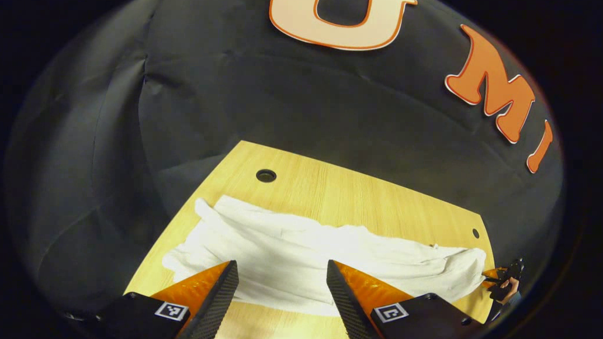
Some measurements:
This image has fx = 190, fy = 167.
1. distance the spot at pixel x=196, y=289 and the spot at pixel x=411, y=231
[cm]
52.6 cm
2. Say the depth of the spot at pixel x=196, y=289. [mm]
75 mm
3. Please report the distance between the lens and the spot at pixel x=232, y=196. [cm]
42.0 cm
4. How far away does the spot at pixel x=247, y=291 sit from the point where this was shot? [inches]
9.3 in
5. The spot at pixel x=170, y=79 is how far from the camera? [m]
0.350 m
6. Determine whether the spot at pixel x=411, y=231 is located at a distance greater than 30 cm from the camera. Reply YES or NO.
YES
